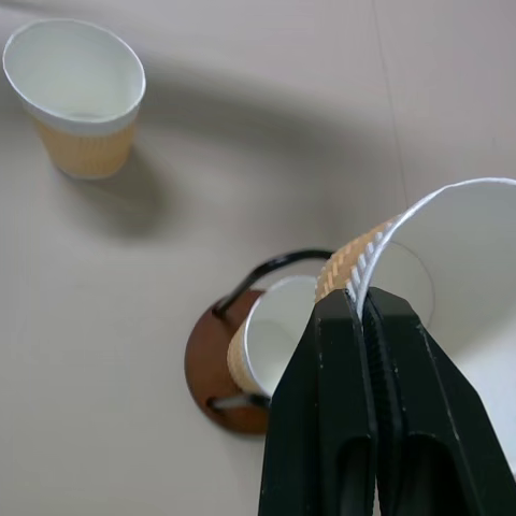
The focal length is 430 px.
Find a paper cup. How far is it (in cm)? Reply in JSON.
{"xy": [76, 77], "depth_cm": 27.7}
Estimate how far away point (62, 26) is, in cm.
25.0
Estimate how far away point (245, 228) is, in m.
0.352
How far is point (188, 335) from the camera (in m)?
0.306
